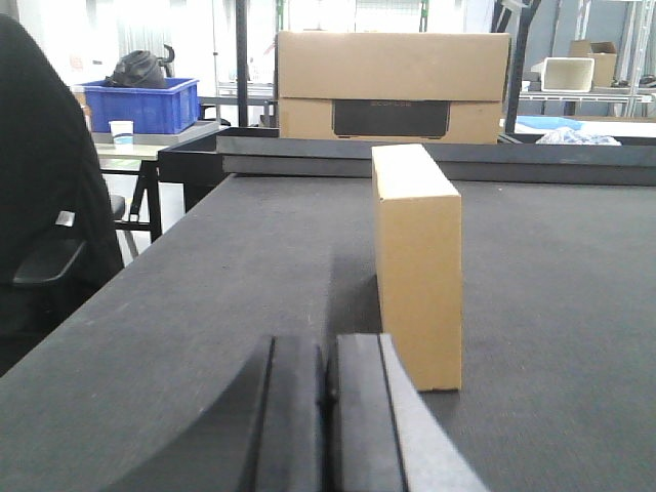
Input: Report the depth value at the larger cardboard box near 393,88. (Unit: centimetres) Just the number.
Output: 105.9
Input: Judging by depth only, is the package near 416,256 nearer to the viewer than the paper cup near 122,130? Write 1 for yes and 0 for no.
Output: 1
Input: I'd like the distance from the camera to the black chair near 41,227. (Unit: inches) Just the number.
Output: 41.1
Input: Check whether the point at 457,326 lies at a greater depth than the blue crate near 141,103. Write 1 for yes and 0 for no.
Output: 0
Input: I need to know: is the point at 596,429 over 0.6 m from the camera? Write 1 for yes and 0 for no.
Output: 0
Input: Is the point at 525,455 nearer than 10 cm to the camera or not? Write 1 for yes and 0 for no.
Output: 0
